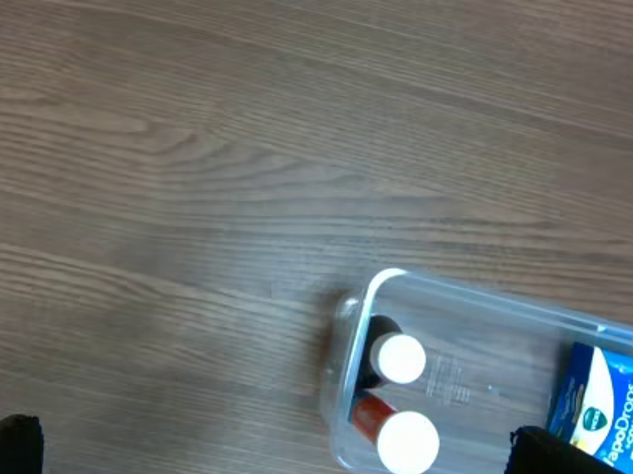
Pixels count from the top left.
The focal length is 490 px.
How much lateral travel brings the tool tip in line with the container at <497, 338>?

19.4 centimeters right

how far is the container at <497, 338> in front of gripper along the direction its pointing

28.4 centimeters

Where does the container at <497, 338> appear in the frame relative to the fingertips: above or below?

above

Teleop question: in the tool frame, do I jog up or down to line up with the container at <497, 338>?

down

